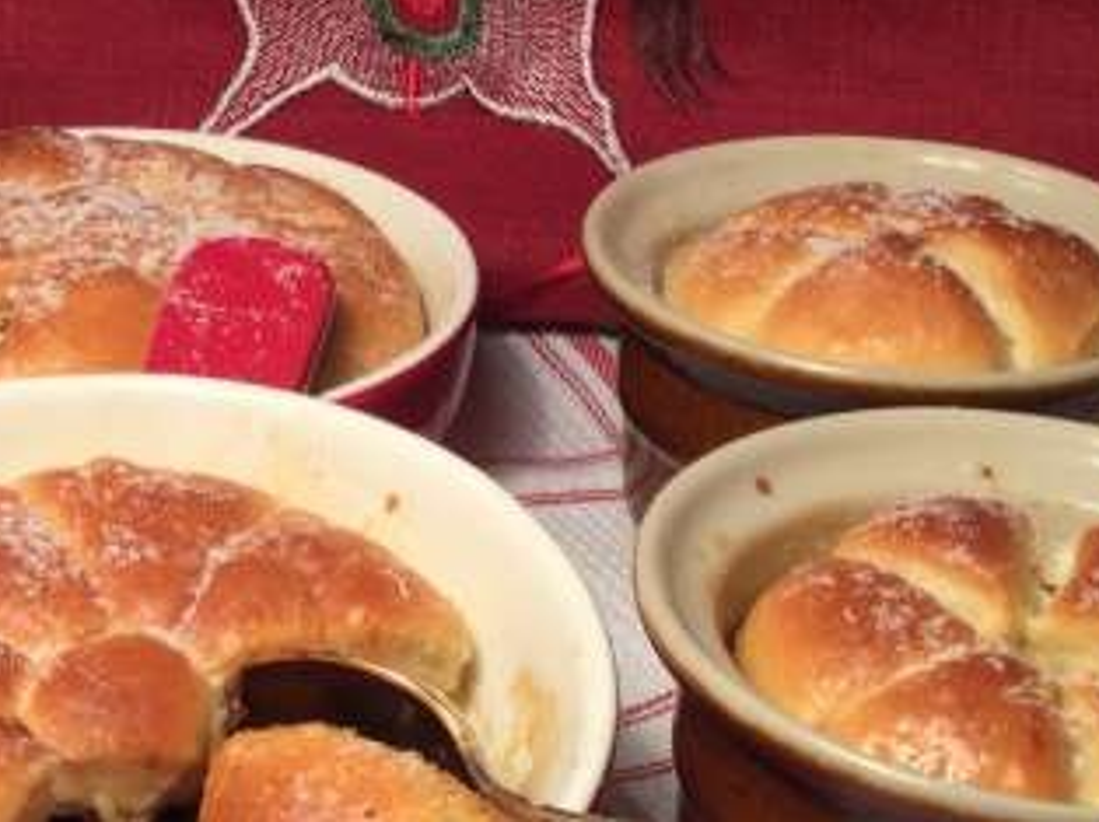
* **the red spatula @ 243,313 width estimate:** 3.9cm.
